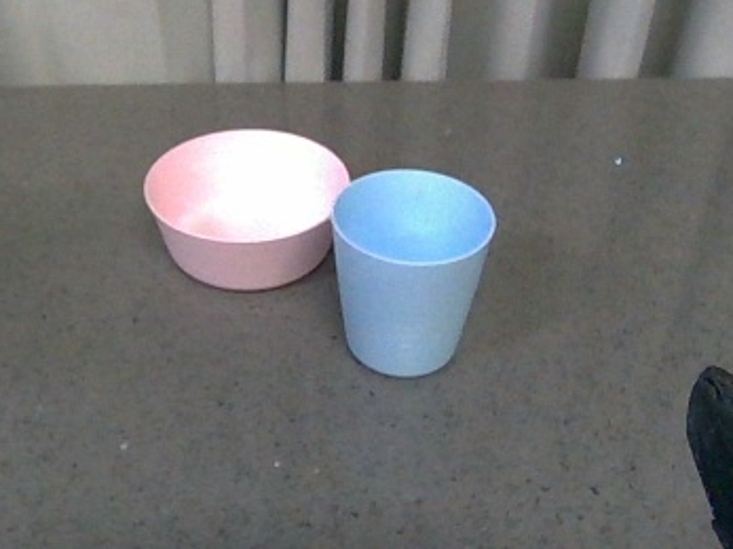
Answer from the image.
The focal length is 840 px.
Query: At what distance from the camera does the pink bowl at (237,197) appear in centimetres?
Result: 54.8 cm.
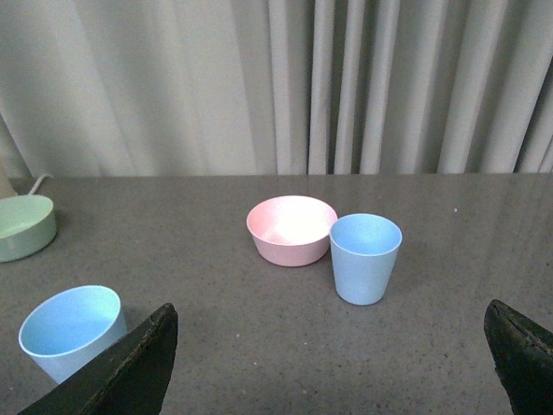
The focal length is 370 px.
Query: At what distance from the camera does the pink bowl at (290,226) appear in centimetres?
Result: 54.7 cm.
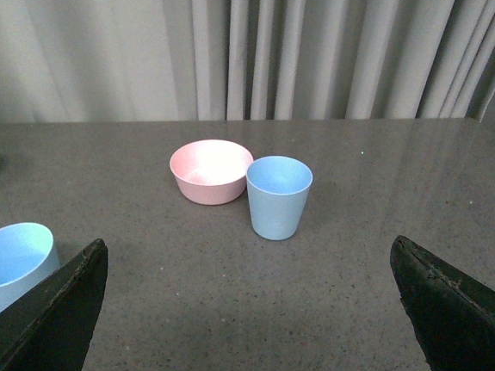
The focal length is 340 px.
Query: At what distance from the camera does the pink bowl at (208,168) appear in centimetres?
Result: 54.8 cm.
